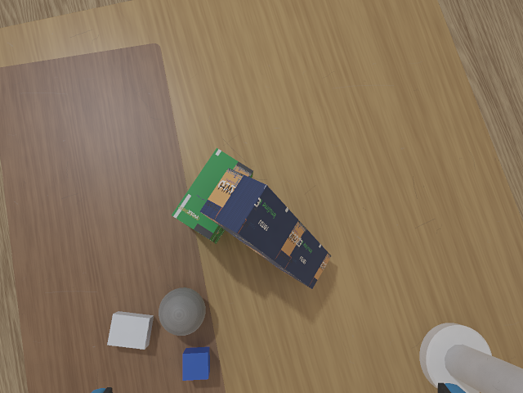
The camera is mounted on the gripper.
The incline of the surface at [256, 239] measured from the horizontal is 55°.
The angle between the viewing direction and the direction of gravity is 10°.
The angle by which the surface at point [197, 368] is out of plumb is 90°.
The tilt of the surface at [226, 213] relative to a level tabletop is 35°.
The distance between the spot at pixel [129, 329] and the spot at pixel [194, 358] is 8.7 centimeters.
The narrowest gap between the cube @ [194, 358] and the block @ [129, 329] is 4.7 centimeters.
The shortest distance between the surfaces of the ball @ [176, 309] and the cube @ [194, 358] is 2.1 centimeters.
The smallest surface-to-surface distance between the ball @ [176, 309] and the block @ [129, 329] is 1.3 centimeters.
